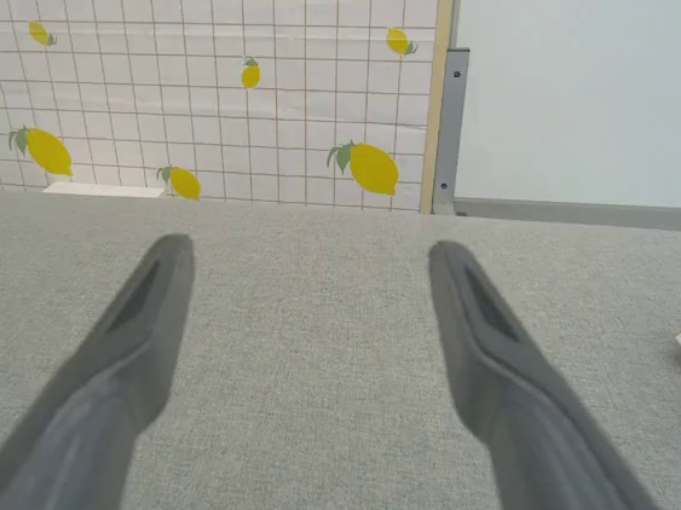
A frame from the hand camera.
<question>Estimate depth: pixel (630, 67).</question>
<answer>approx. 40.6 inches</answer>
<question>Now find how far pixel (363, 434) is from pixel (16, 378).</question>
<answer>approx. 7.0 inches</answer>
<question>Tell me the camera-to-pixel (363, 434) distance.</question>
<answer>approx. 11.2 inches</answer>
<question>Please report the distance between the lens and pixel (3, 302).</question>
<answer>approx. 14.0 inches</answer>
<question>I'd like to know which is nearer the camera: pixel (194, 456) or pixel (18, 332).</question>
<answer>pixel (194, 456)</answer>
